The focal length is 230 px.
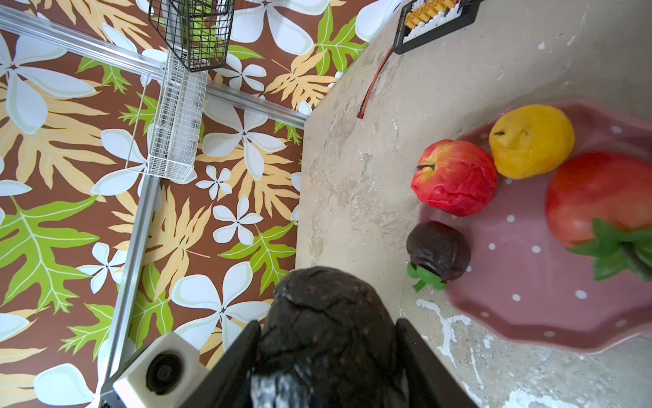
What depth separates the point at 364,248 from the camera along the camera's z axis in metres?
0.426

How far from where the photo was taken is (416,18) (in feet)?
1.155

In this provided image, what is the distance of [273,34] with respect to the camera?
0.539 m

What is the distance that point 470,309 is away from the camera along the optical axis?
0.232 m

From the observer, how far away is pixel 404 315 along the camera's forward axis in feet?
1.076

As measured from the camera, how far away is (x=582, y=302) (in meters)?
0.172

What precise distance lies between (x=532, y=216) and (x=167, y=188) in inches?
29.27

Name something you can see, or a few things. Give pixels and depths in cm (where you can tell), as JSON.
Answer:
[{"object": "yellow pear", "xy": [530, 140], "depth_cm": 17.5}, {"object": "pink polka-dot fruit bowl", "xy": [529, 275], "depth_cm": 20.2}, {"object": "red apple", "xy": [454, 176], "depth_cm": 20.8}, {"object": "dark purple fruit", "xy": [437, 251], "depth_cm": 22.4}, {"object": "strawberry", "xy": [599, 198]}]

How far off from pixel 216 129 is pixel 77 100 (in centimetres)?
31.3

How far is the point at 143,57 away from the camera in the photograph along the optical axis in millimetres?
612

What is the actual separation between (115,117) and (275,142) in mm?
428

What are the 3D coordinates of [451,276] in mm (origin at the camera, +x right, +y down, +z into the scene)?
(127, 67, 228)

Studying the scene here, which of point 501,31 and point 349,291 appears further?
point 501,31

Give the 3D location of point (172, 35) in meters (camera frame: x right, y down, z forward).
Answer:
(-0.328, -0.337, 0.492)

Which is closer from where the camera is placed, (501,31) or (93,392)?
(501,31)

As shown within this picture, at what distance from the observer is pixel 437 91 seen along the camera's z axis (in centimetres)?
32.6

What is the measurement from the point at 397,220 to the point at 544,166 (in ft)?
0.650

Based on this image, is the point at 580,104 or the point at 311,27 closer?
the point at 580,104
